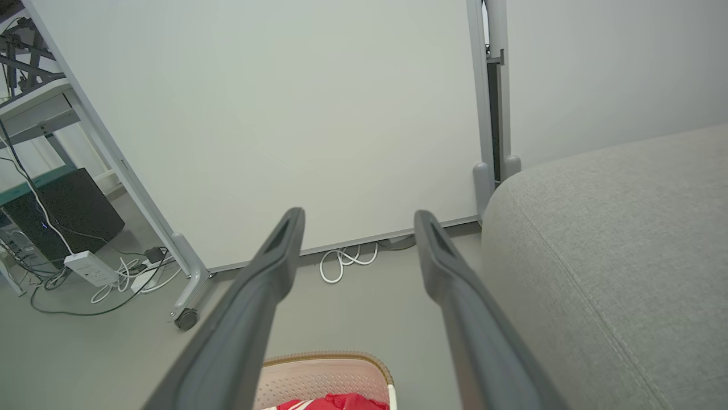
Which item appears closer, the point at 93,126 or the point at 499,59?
the point at 499,59

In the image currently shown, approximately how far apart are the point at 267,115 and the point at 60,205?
1697mm

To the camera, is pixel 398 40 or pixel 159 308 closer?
pixel 398 40

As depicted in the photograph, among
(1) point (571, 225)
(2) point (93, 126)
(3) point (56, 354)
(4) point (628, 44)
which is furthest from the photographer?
(3) point (56, 354)

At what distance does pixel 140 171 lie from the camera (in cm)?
79.2

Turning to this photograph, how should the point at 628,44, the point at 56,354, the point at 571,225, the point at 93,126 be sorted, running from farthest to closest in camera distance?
the point at 56,354 → the point at 93,126 → the point at 628,44 → the point at 571,225

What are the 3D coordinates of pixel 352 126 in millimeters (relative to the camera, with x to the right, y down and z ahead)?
(-22, -195, 698)

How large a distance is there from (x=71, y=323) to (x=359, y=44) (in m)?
1.502

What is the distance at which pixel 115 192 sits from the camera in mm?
2584

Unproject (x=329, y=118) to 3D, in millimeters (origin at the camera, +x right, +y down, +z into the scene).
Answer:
(-82, -214, 691)

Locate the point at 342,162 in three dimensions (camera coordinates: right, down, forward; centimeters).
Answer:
(-5.3, -11.2, 74.7)

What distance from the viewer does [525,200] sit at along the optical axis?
0.386 m

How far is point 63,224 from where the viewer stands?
1503 mm

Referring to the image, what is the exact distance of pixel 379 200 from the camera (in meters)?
0.799

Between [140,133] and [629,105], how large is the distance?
4.073ft

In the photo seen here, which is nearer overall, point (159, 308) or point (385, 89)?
point (385, 89)

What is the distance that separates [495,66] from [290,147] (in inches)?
20.83

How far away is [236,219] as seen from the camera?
857mm

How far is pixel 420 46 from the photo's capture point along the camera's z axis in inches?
23.76

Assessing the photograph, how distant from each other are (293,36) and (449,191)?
0.545 metres

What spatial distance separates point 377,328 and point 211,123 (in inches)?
26.27

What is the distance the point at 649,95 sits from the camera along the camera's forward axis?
0.614 m

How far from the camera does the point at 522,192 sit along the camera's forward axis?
15.96 inches
